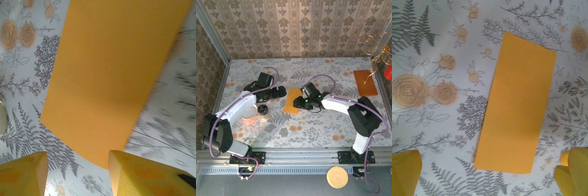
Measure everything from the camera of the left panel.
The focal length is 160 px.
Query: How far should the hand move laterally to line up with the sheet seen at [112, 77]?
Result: 2.9 centimeters right
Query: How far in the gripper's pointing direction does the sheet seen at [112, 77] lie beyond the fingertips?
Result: ~5.9 centimeters
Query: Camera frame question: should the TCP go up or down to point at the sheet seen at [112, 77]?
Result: up
